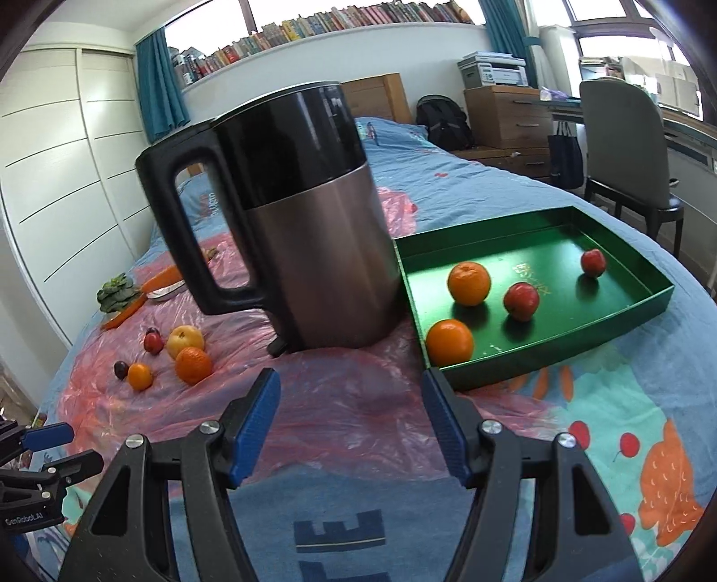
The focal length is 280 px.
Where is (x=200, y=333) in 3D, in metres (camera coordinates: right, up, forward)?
(-0.198, -0.044, 0.326)

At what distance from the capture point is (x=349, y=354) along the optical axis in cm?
23.5

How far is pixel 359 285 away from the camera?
23.3 centimetres

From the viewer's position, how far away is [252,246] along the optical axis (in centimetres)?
20.8

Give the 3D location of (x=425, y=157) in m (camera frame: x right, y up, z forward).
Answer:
(0.305, 0.578, 0.978)

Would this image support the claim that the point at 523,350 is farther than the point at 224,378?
No

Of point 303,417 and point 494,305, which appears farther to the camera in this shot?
point 494,305

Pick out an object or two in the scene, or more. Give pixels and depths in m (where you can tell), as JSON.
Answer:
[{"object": "kettle", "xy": [314, 251], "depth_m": 0.206}, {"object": "green tray", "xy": [645, 309]}]

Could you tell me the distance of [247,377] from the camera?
24.8 cm

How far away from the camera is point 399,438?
0.546 ft

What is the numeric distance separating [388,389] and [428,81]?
2.01 meters

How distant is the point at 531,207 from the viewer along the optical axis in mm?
392

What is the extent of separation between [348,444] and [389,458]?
3.2 centimetres

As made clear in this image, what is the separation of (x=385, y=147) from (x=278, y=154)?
48.23 inches

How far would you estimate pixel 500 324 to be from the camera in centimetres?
22.6

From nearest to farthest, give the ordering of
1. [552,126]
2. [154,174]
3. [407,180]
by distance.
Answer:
[154,174] → [407,180] → [552,126]

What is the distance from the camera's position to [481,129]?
1.43 metres

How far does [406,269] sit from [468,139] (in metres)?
1.61
